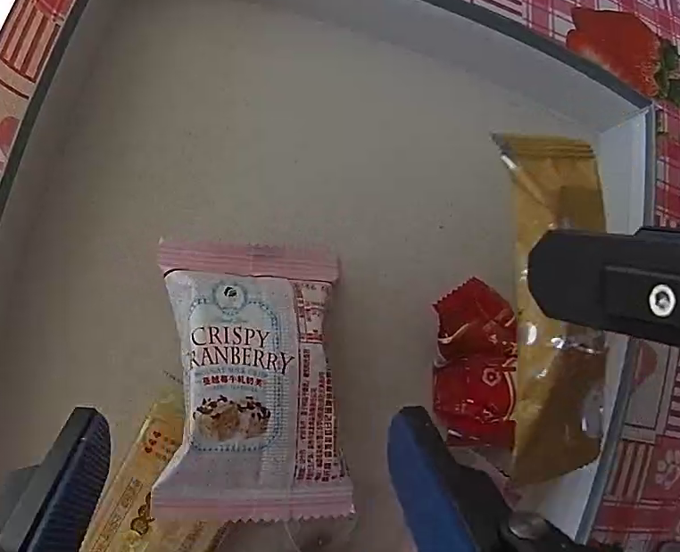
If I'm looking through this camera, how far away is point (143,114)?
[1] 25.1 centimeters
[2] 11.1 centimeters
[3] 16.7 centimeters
3

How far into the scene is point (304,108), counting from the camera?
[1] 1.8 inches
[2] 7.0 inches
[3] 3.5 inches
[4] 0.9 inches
2

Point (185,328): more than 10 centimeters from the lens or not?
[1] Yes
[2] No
1

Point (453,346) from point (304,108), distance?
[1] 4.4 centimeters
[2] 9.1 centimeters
2

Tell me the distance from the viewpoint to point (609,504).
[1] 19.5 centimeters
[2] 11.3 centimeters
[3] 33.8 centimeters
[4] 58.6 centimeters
1

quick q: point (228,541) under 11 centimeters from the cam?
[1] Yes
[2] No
2

